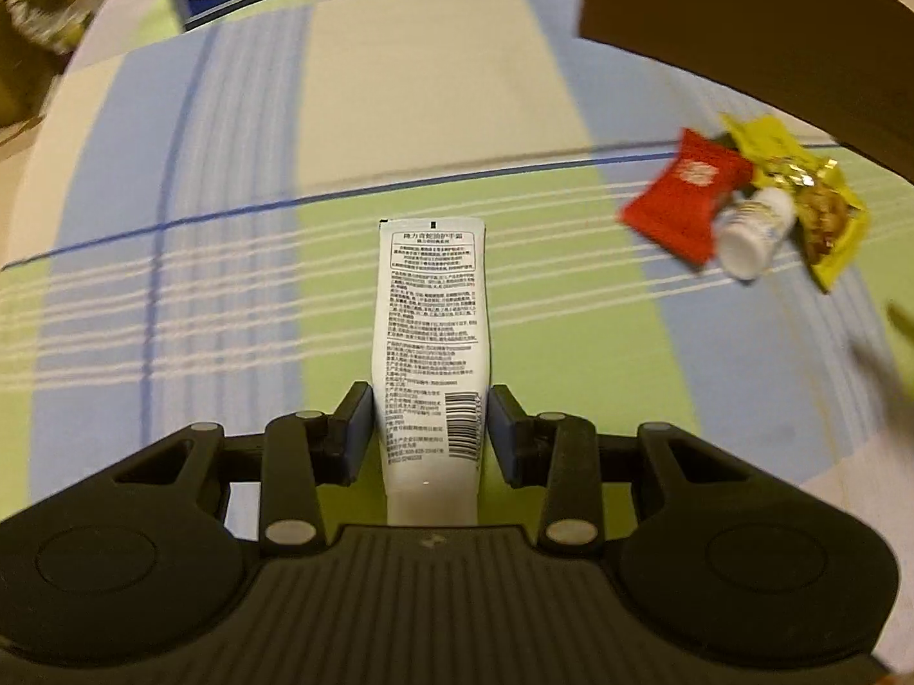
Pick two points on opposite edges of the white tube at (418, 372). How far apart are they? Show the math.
Real span ~ 4.1 cm
Endpoints: (372, 372), (489, 372)
Span in pixels = 489 - 372 = 117 px
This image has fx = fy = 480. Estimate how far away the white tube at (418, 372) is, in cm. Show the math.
Depth = focal length * real span / span in pixels = 480 * 4.1 / 117 = 16.8 cm
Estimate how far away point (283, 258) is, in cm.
20.2
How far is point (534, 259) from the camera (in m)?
0.199
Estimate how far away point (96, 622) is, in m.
0.034
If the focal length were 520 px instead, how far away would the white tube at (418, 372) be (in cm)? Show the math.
Depth = focal length * real span / span in pixels = 520 * 4.1 / 117 = 18.2 cm
